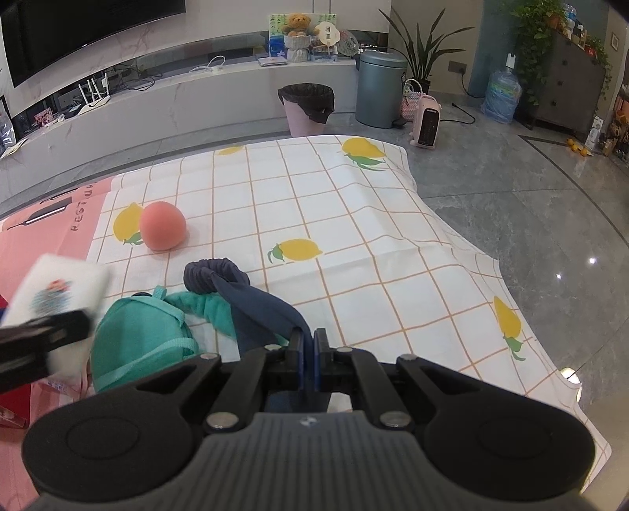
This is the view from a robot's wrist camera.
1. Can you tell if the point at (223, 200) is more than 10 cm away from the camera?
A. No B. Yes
B
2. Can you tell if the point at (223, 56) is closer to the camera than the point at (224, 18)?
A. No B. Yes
A
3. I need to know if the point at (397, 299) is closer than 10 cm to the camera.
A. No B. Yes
A
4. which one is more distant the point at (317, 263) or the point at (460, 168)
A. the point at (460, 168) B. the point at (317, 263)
A
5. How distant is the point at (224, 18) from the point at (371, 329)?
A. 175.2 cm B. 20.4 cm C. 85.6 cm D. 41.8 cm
A
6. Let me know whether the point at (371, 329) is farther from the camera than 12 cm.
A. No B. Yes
B
